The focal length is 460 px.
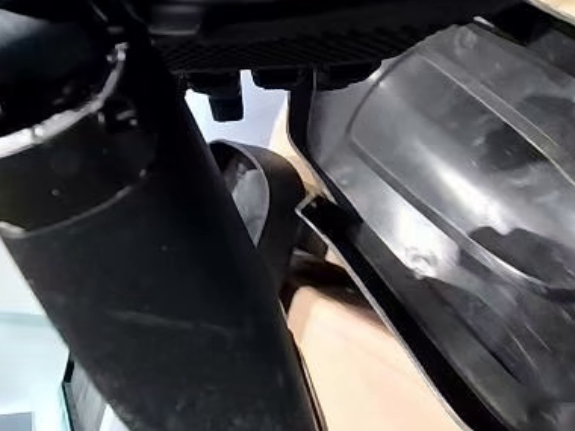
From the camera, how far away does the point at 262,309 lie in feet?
0.265

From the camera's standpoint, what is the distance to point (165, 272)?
0.227 feet

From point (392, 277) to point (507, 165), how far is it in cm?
7.7

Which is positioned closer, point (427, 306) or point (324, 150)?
point (427, 306)

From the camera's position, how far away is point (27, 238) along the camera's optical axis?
61 millimetres

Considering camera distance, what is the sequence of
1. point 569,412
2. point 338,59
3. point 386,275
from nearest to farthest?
1. point 338,59
2. point 569,412
3. point 386,275

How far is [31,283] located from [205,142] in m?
0.035

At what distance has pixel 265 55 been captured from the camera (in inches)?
2.88

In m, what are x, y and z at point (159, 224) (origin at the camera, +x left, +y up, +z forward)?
(0.019, -0.001, 0.066)

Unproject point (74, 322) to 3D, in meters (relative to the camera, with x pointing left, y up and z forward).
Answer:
(0.034, -0.017, 0.069)

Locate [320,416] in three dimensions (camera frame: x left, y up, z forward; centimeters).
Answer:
(-0.6, -4.2, 10.0)

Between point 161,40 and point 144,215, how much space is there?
0.025 meters

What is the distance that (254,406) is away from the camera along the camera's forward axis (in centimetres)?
8.5

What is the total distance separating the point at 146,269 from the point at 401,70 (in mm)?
243

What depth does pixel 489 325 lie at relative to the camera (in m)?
0.213

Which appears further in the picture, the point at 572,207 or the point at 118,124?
the point at 572,207

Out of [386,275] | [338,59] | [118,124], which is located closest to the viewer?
[118,124]

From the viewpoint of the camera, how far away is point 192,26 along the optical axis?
5.8cm

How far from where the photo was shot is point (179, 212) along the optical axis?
67 mm

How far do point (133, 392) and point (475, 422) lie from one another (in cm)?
16.2

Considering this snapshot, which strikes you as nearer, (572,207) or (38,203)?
(38,203)

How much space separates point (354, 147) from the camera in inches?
11.48
